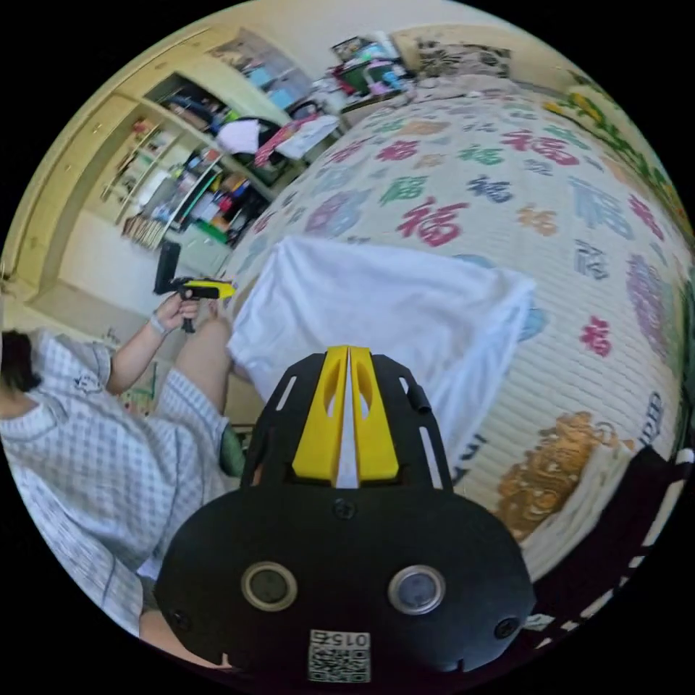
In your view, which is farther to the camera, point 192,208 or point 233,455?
point 192,208

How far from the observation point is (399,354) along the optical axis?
0.26m

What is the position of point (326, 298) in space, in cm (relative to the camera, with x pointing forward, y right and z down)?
(35.7, -4.4, -10.2)

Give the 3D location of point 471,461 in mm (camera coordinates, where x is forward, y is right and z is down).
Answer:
(181, 134, 117)

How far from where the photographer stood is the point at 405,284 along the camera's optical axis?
277 mm

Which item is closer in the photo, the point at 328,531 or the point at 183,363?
the point at 328,531

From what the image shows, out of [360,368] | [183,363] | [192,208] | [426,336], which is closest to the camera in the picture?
[360,368]

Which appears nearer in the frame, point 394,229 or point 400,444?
point 400,444

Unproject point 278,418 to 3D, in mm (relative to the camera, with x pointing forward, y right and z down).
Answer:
(75, -28, 25)

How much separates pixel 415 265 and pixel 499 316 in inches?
5.55

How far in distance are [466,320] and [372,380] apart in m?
0.19

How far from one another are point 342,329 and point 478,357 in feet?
0.66

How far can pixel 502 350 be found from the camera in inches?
7.57

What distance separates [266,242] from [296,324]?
0.41m

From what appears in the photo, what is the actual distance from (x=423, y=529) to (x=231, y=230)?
120.51 inches

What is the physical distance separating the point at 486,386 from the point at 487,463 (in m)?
0.09

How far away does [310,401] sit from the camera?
0.271 ft

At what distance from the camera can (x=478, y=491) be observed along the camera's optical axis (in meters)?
0.17

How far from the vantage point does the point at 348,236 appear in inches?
14.75

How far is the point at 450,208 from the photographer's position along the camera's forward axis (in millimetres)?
270

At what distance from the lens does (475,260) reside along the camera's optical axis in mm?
231

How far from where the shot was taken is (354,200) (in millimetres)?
410

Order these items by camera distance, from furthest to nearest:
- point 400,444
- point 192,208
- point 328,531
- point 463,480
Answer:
point 192,208 > point 463,480 > point 400,444 > point 328,531
